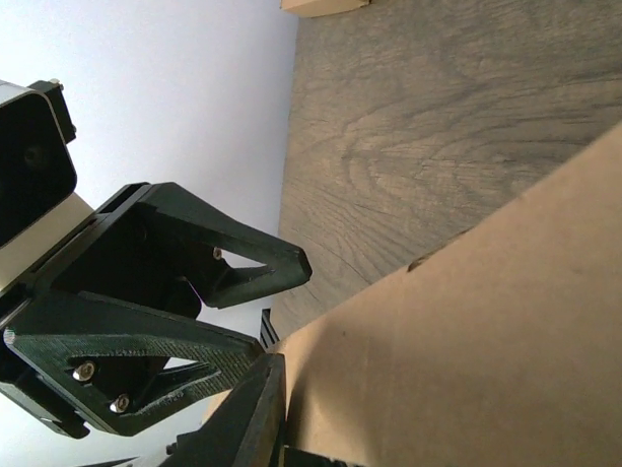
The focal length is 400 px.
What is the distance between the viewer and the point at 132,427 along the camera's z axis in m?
0.15

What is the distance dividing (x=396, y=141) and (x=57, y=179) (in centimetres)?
23.3

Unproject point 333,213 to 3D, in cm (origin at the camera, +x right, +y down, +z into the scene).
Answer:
(2.3, -2.1, 41.6)

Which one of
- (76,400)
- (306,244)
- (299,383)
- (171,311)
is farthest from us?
(306,244)

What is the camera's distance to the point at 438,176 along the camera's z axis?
0.848ft

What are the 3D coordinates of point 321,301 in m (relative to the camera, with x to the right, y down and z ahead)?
(0.011, 0.076, 0.446)

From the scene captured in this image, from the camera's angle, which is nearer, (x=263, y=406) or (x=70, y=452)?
(x=263, y=406)

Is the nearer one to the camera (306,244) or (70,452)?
(306,244)

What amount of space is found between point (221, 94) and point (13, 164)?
506 mm

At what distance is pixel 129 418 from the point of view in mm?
147

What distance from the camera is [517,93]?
0.20 m

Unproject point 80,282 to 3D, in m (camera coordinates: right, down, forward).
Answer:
(-0.086, 0.018, 0.147)

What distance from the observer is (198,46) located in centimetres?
56.9

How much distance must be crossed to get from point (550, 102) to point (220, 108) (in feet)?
1.65

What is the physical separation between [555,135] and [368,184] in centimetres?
17.6

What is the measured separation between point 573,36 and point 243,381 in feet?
0.65

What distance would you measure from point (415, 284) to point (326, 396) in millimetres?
33

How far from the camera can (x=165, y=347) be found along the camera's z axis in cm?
12.1

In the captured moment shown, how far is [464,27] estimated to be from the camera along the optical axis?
0.781ft

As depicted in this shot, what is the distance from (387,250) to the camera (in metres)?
0.32

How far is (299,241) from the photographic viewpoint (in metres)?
0.52

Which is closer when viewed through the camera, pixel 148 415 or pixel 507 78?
pixel 148 415

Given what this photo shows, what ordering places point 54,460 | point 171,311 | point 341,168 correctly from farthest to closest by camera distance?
point 54,460 > point 341,168 > point 171,311
